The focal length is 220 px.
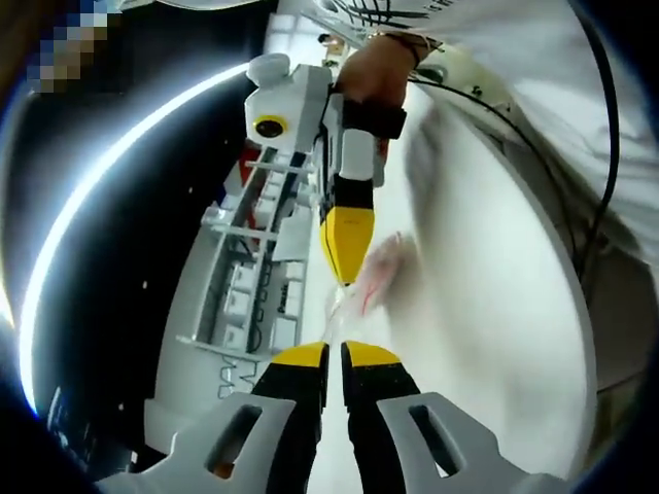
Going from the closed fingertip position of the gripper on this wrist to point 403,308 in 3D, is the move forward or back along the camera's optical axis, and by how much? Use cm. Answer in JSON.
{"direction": "forward", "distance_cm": 4.8}

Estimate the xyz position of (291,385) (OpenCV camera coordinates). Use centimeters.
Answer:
(-1.5, 5.0, 6.7)

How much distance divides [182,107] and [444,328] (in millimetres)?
3965

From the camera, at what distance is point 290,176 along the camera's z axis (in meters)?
3.954

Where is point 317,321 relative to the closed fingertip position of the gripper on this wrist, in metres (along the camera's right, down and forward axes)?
(-0.049, 0.172, 0.515)

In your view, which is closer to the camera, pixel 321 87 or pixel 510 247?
pixel 510 247

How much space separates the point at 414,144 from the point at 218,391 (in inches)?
133.40

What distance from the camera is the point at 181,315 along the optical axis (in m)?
2.747

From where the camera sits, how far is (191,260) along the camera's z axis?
3.321 meters

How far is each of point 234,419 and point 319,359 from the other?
4.7 centimetres

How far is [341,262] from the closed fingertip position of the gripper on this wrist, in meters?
0.046

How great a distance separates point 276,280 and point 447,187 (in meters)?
3.563

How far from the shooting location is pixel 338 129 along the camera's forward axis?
131mm

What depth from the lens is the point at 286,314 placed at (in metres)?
2.871

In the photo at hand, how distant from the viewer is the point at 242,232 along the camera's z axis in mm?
2963

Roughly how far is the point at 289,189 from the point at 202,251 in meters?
2.033

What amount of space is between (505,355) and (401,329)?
4.15 inches

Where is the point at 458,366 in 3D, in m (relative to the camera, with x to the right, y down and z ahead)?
(0.069, 0.065, 0.093)

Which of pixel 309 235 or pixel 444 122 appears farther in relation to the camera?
pixel 309 235

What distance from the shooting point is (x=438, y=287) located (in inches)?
5.12

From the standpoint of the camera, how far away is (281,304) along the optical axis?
3280mm

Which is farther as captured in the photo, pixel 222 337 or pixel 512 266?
pixel 222 337

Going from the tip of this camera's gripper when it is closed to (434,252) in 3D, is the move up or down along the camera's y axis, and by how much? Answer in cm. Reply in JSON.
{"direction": "up", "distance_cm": 4.8}

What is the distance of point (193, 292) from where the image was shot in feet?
9.883

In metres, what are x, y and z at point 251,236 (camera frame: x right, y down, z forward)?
(-1.182, -0.177, 2.962)

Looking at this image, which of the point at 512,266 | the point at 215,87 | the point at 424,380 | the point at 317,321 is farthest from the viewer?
the point at 215,87

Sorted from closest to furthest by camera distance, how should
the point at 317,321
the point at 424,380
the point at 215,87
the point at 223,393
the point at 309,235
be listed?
the point at 424,380 → the point at 317,321 → the point at 309,235 → the point at 223,393 → the point at 215,87
